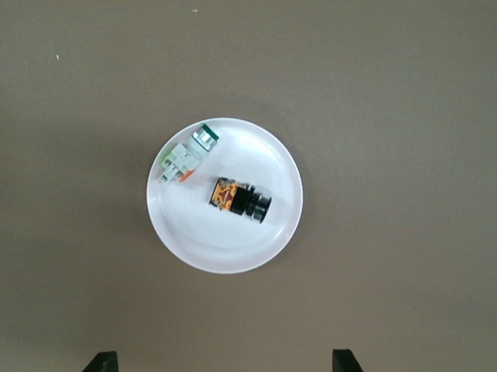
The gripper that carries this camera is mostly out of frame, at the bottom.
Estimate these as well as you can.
1. Going 100 millimeters along the direction the fingers point: short of the plate at column 219, row 241 still?
yes
2. does the gripper need to shift right to line up with the plate at column 219, row 241
no
